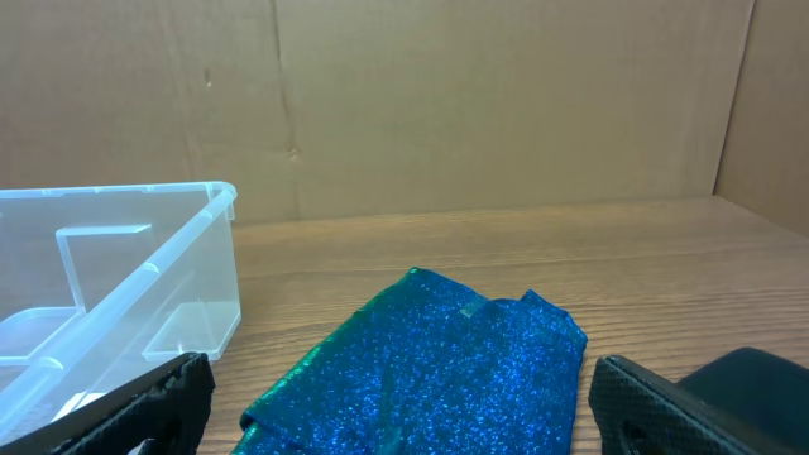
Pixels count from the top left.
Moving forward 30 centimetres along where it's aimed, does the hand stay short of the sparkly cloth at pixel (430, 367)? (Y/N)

N

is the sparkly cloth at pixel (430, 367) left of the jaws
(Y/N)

N

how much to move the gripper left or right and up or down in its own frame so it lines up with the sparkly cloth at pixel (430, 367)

right by 2.1 centimetres, down by 14.8 centimetres

